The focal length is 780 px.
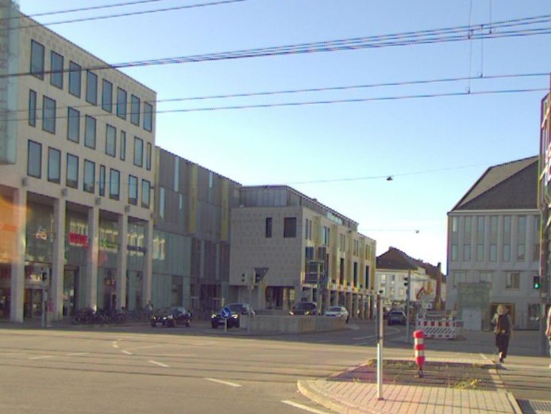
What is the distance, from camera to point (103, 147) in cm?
6666

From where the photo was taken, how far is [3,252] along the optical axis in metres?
58.5

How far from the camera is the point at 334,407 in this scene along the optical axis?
919 centimetres

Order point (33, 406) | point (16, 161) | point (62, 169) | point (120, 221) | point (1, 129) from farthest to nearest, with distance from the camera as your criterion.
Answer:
point (120, 221), point (62, 169), point (16, 161), point (1, 129), point (33, 406)

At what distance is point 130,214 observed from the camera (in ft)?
256

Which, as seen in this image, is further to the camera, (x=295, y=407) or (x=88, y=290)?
(x=88, y=290)

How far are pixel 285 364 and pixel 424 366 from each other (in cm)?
279

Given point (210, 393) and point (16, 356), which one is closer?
point (210, 393)

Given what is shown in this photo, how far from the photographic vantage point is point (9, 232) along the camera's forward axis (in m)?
54.3

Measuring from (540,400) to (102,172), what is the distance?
5942 cm

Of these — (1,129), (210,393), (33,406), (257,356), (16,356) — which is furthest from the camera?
(1,129)

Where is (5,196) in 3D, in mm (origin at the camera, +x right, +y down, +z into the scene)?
(-20712, -805, 58544)

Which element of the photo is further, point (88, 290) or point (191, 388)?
point (88, 290)

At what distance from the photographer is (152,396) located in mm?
9290

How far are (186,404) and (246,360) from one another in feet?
20.7

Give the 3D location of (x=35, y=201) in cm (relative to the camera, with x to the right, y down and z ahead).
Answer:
(-1968, -47, 6264)

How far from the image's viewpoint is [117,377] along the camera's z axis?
1131 cm

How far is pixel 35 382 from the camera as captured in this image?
10.5 metres

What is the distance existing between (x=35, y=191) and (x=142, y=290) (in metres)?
17.2

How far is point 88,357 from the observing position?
14476 mm

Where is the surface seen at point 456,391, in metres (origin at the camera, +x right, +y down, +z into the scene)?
(2.31, 2.28, 10.06)

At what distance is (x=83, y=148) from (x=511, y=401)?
57.6 metres

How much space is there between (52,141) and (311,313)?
23.5 meters
